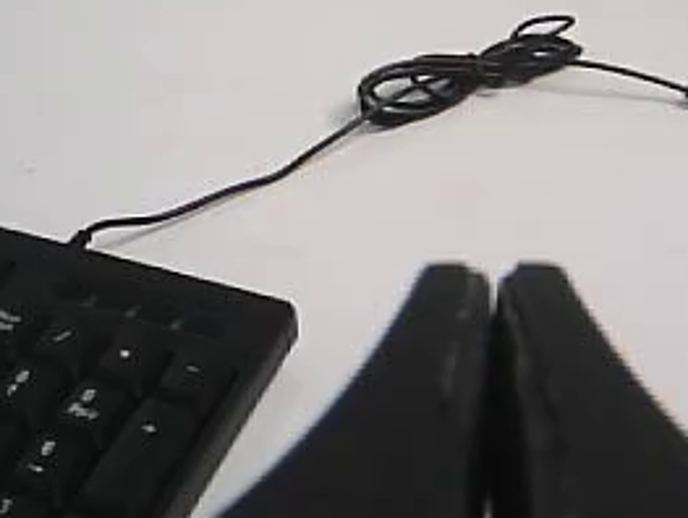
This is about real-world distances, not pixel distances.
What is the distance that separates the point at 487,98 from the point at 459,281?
0.398 metres

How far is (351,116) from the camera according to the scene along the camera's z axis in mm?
494

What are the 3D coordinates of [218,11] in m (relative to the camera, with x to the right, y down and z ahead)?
(-0.055, -0.107, 0.561)

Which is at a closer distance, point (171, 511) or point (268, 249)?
point (171, 511)

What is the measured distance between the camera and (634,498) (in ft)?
0.252

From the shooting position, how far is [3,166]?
471mm

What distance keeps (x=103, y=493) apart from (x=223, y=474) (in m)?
0.039

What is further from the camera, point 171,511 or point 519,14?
point 519,14

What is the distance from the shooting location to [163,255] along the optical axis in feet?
1.417

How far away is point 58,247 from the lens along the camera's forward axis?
0.408m

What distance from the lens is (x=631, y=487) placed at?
0.257 feet

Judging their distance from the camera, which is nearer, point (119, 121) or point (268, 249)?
point (268, 249)

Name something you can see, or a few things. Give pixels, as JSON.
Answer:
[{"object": "coiled cable", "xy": [461, 77]}]

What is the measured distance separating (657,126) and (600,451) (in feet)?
1.387

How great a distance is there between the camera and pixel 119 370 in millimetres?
367

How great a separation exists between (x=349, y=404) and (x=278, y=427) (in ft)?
0.941

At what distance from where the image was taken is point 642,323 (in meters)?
0.403

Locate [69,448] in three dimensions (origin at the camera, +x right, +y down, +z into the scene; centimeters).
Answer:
(-6.8, 4.6, 34.6)
